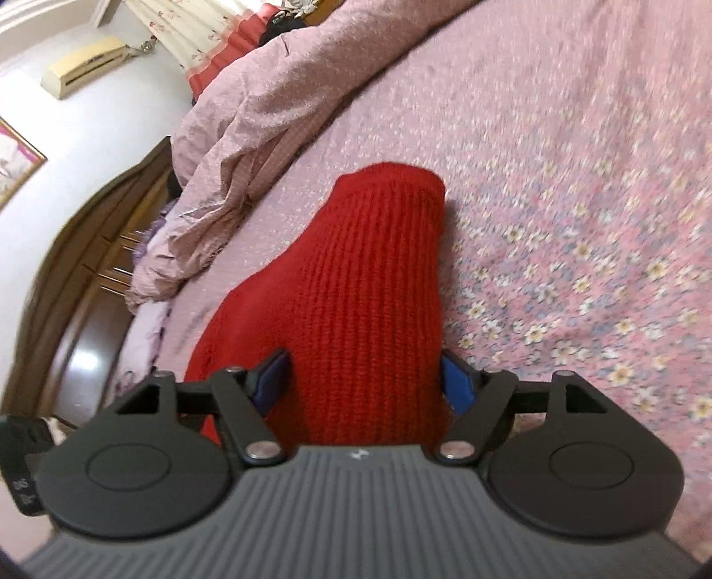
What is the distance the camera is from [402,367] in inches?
4.60

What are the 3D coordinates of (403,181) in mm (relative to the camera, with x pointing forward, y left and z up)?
(184, -24, 54)

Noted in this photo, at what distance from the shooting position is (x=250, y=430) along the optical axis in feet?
0.21

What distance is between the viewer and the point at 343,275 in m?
0.15

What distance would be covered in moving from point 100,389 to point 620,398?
4.886 feet

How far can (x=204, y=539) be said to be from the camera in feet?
0.11

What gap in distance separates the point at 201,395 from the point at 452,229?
0.624 ft

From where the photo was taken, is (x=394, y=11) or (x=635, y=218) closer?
(x=635, y=218)

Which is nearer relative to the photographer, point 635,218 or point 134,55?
point 635,218

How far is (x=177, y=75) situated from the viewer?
217.9 cm

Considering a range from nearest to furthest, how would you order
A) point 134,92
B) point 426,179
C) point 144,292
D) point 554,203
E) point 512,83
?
1. point 554,203
2. point 426,179
3. point 512,83
4. point 144,292
5. point 134,92

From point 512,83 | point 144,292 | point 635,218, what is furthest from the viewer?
point 144,292

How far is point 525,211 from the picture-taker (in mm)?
179

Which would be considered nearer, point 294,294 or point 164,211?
point 294,294

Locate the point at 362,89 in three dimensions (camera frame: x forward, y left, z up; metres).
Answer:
(0.584, -0.001, 0.372)

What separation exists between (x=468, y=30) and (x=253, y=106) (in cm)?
44.2

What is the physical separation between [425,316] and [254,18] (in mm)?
2814

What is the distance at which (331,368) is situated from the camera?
0.12 meters

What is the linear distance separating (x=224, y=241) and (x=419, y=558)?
81.0 centimetres

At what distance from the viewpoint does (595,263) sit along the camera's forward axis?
131mm

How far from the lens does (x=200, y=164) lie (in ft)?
2.54

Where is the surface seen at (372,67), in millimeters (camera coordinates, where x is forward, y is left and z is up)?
(536, -20, 394)

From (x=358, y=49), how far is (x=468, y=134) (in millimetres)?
390
